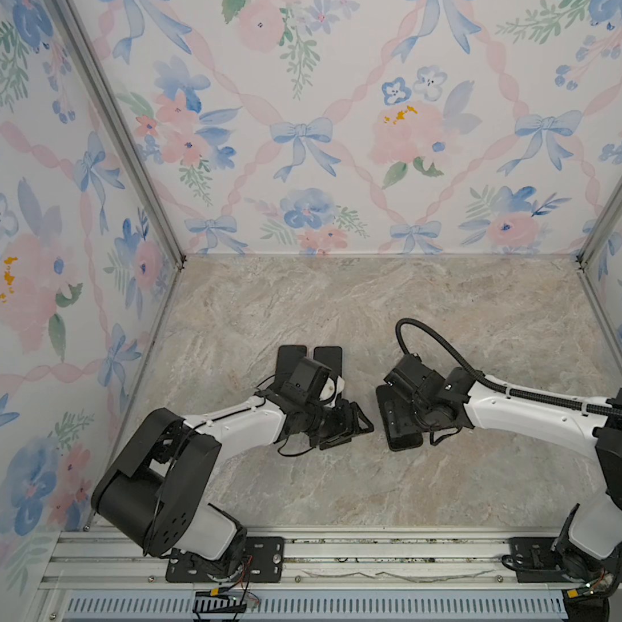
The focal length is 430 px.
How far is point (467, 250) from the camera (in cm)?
126.6
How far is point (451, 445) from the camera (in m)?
0.893
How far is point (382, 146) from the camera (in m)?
1.008
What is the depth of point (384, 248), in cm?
124.9
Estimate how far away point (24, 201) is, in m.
0.684
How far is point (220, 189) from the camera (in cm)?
109.1
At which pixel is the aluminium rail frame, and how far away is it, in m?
(325, 574), 0.745 m
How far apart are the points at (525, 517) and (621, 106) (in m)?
0.883
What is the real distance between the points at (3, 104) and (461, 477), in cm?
101.1
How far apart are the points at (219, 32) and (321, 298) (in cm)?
62.5
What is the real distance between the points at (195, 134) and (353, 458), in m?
0.802
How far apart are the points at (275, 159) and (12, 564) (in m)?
0.909
